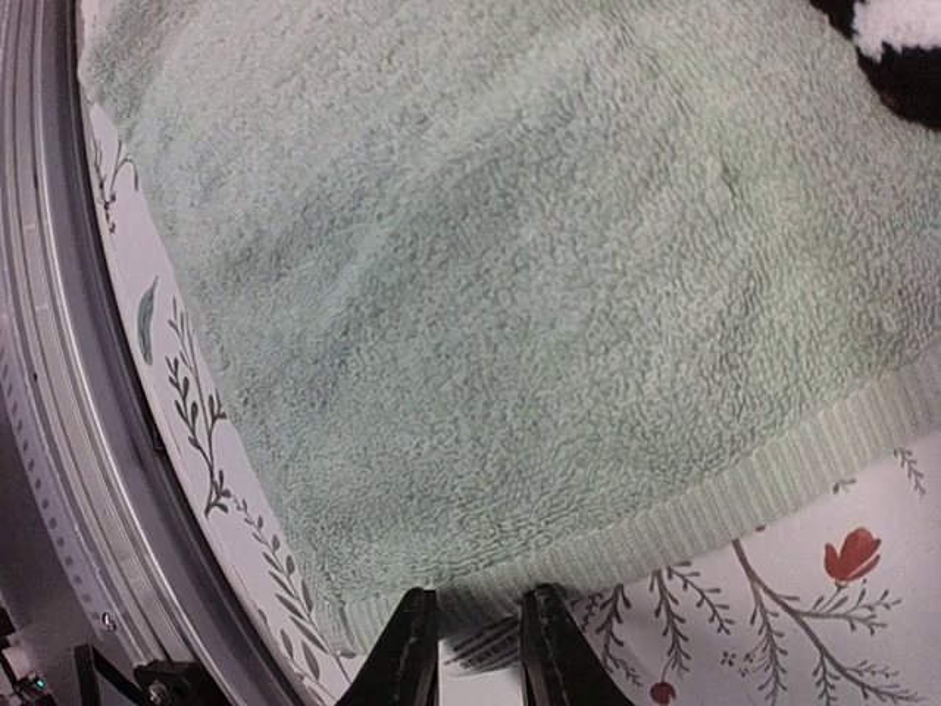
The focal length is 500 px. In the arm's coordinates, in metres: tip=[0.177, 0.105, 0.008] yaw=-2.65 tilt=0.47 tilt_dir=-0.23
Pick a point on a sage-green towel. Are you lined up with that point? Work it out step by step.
Sage-green towel: pixel (563, 283)
Spot straight below the gripper: (484, 599)
Offset right in the image ≈ 0.014 m
Offset up in the image ≈ 0.065 m
Image right, in the arm's axes = (cos(yaw), sin(yaw)) = (cos(-2.65), sin(-2.65)) = (-0.882, -0.472)
Image up, in the arm's axes = (-sin(yaw), cos(yaw)) = (0.472, -0.882)
Move = offset right * image right + offset up * image up = 0.014 * (-0.882, -0.472) + 0.065 * (0.472, -0.882) = (0.018, -0.064) m
Goal = tip + move = (0.177, 0.105) + (0.018, -0.064) = (0.195, 0.041) m
Length of the move = sqrt(0.018^2 + (-0.064)^2) = 0.066 m
Lined up (within 0.02 m)? 0.066 >= 0.02, so no
